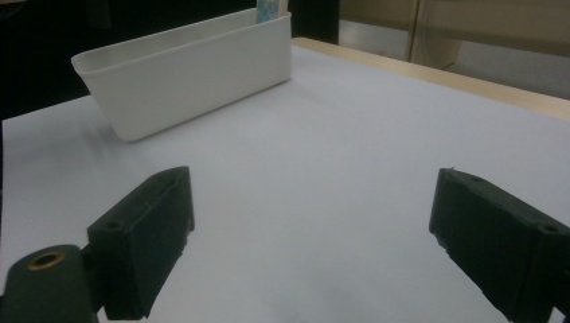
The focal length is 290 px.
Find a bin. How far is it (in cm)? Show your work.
Position in the image: (187, 66)
Opposite edges: (96, 99), (291, 48)
Size in the image = √((291 − 96)² + (99 − 48)²) = 202 px
Physical size ≈ 25.7 cm
Depth = focal length × physical size ÷ size in the image = 290 × 25.7 ÷ 202 = 36.9 cm
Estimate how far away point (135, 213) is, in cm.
6.6
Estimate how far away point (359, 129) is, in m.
0.333
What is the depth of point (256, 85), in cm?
41.8
